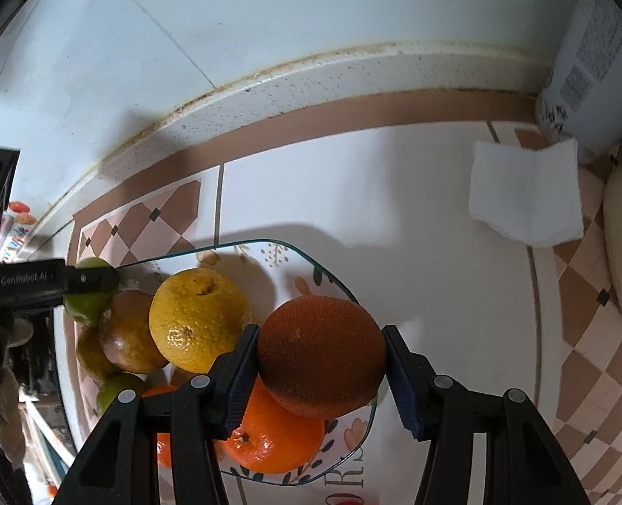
Is pixel <381, 177> nearer the camera than pixel <341, 347>, or is it the reverse?
Pixel <341, 347>.

Let me know the depth of pixel <437, 61>. (in inches)
About 5.6 in.

Work out how far pixel <319, 462> is from the camera's viewpoint. (in inches)
About 4.6 in.

Need depth of pixel <501, 97> from the camera. (in inches)
About 6.0 in.

how much deeper in the frame is pixel <405, 185> than pixel <254, 370>
(in inches)
About 2.7 in.

Say how far pixel <405, 185> is from pixel <341, 347>. (in inches)
About 4.8 in.

What is the distance between pixel <437, 61> and pixel <319, 462>, measured point to point (inches)?
About 11.2 in.

Compute the norm of the vector from pixel <254, 370> to pixel <381, 177>. (in inches)
About 5.6 in.

